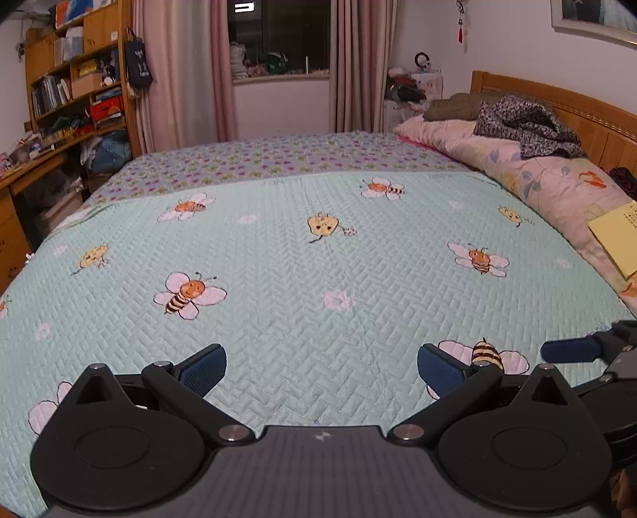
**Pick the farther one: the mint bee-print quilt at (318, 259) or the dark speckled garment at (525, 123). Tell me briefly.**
the dark speckled garment

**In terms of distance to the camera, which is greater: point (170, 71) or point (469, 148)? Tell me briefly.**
Point (170, 71).

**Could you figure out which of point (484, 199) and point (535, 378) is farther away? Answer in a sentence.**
That would be point (484, 199).

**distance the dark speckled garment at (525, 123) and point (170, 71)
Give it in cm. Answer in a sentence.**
That's roughly 239.9 cm.

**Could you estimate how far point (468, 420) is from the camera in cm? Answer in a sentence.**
It's roughly 6.1 cm from the lens.

